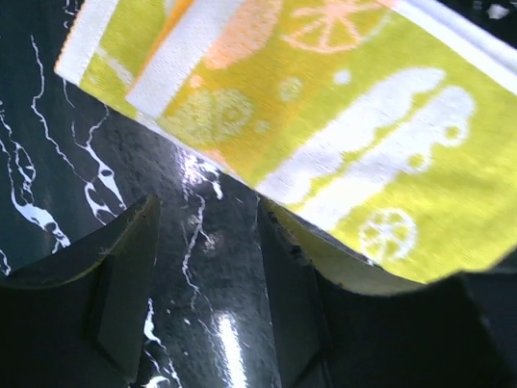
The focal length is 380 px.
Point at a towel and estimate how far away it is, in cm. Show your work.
Location: (367, 116)
Endpoints: (296, 212), (426, 0)
Size in pixels = sqrt((426 - 296)**2 + (212 - 0)**2) = 249 px
Real size ~ 12.0 cm
Distance from the camera = focal length * real size / size in pixels = 380 * 12.0 / 249 = 18.3 cm
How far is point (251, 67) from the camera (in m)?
0.189
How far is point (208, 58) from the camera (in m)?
0.190
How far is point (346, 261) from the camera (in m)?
0.086
